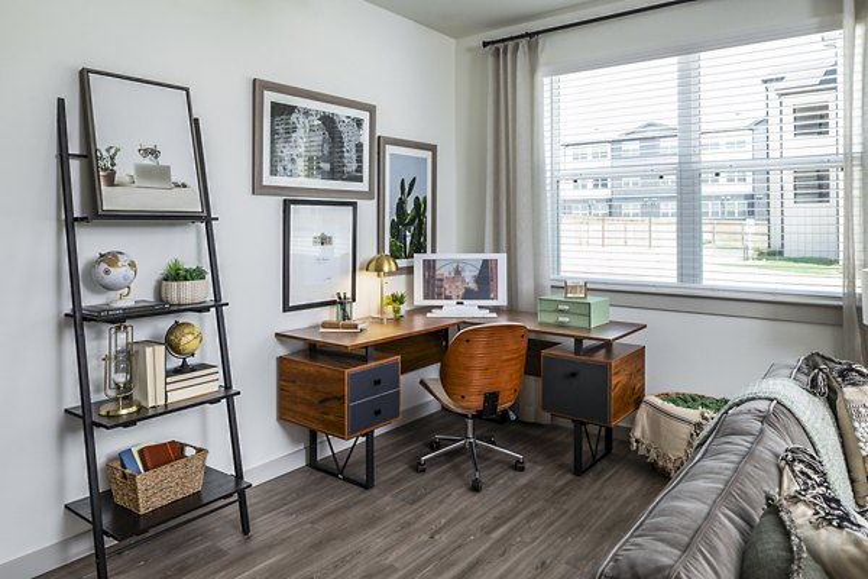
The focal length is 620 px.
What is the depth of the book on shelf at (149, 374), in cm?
246.8
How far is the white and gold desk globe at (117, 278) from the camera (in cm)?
243.0
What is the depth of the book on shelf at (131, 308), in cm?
241.4
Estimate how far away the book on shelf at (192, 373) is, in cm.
264.6
